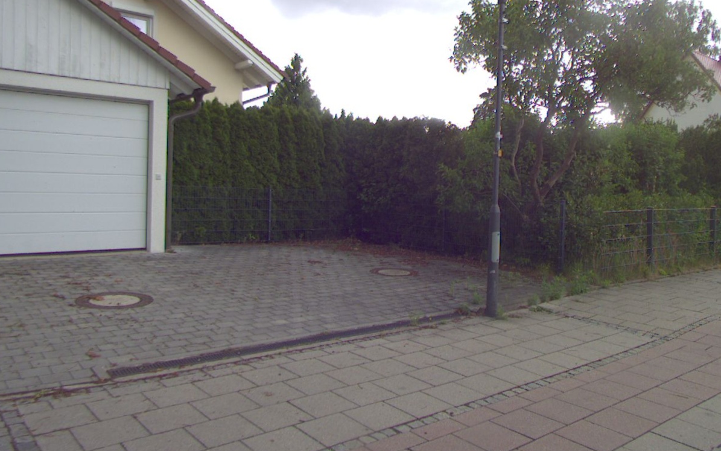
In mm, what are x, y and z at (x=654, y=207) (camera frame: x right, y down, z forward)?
(5507, -309, 11010)

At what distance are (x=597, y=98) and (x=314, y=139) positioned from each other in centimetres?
653

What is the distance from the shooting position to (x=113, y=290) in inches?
272

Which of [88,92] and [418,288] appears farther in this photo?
[88,92]

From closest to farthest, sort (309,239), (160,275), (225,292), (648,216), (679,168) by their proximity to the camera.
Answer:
1. (225,292)
2. (160,275)
3. (648,216)
4. (309,239)
5. (679,168)

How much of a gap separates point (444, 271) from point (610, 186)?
13.2 feet

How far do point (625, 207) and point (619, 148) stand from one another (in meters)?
2.40

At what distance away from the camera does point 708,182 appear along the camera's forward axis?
13.8m

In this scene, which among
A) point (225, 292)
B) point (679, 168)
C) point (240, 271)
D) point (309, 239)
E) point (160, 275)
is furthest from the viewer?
point (679, 168)

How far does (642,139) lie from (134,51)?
994cm

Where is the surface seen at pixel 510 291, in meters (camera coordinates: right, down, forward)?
(1.94, 0.83, 7.75)

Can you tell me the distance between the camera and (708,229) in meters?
11.4

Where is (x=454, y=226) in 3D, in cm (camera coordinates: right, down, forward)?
(177, 1, 1117)

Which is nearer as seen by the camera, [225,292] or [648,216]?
[225,292]

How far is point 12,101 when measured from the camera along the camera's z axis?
8.36m

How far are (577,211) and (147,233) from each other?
6.79 meters

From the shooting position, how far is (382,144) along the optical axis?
12.8 m

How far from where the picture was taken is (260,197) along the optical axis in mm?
12105

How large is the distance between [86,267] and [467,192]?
223 inches

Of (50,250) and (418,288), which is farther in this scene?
(50,250)

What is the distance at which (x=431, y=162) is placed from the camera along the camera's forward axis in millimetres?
11810

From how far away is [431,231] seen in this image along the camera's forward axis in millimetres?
11730

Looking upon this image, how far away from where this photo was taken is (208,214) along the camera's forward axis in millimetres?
11399
